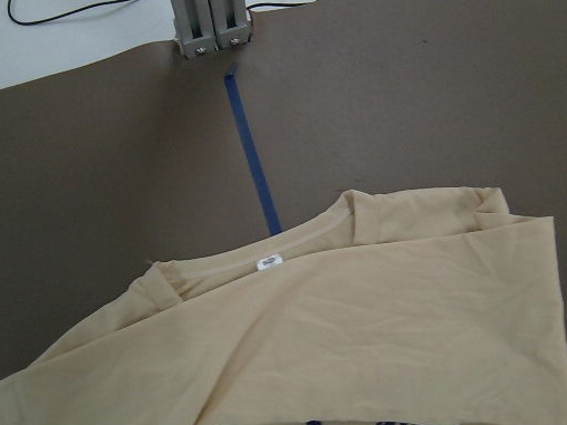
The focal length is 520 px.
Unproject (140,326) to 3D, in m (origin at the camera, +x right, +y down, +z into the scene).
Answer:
(-0.112, 0.089, 0.395)

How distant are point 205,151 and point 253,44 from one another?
120mm

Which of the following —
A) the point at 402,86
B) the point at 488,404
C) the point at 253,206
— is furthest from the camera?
the point at 402,86

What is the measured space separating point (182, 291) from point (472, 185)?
0.836ft

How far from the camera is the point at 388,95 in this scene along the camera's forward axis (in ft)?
1.547

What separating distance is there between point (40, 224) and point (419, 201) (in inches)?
12.57

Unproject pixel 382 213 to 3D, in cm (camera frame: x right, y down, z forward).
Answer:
(8.1, 0.1, 42.8)

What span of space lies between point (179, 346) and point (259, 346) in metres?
0.062

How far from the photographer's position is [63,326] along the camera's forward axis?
400 mm

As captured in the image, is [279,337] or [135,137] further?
[135,137]

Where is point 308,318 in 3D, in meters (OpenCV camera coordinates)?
(0.019, 0.082, 0.398)

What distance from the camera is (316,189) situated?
0.439 metres

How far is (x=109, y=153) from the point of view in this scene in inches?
17.91

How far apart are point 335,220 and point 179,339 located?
15.8cm

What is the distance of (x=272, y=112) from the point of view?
46.7 cm

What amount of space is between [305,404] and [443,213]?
189mm

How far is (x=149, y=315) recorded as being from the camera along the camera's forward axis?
1.316 ft

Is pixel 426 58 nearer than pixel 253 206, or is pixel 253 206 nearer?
pixel 253 206

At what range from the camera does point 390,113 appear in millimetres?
465

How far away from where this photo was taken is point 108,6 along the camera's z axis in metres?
0.653

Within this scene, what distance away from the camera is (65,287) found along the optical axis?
0.411 meters

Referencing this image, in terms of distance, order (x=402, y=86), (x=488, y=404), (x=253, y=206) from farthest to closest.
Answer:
(x=402, y=86) > (x=253, y=206) > (x=488, y=404)

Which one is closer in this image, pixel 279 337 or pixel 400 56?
pixel 279 337
